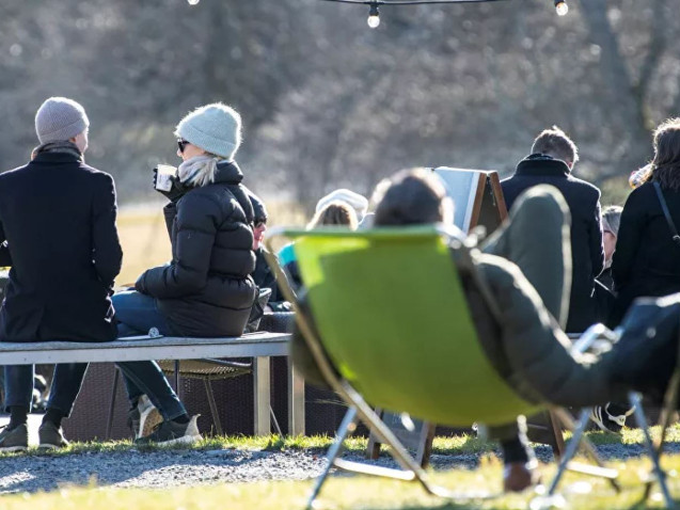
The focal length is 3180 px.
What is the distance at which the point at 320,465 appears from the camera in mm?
15375

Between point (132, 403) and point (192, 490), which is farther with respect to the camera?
point (132, 403)

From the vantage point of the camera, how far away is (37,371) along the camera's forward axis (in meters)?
26.7

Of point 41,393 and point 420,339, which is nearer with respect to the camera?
point 420,339

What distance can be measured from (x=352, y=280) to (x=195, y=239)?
23.1 ft

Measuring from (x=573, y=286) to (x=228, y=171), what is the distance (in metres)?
1.98

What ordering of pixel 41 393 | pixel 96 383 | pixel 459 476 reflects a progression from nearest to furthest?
pixel 459 476
pixel 96 383
pixel 41 393

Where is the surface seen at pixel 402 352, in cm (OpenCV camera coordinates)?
(19, 30, 980)

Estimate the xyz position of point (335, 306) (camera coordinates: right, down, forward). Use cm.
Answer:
(-1, 16, 998)

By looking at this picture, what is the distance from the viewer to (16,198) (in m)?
16.5

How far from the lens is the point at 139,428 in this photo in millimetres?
17692

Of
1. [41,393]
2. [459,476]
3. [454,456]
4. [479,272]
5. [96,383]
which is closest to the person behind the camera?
[479,272]

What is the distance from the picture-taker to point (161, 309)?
57.6 ft

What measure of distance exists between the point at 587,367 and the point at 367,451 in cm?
634

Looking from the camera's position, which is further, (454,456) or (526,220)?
(454,456)

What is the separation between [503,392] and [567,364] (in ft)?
0.90

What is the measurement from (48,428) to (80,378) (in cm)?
48

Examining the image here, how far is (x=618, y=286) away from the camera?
17.0m

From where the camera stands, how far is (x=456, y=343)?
31.7 feet

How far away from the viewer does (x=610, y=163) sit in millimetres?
68792

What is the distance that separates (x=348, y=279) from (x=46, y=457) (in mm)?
6760

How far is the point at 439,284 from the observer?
9.55 meters

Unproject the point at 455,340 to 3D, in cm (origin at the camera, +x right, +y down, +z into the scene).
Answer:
(35, 26, 966)
